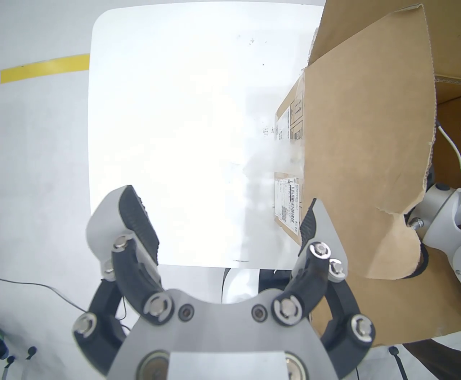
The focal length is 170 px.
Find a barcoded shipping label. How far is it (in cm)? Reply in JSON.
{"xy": [287, 189], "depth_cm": 29.3}
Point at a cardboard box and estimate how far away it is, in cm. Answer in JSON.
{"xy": [367, 89], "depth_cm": 14.1}
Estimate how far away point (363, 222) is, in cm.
15.2
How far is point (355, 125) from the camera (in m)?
0.15
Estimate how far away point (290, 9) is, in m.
0.35
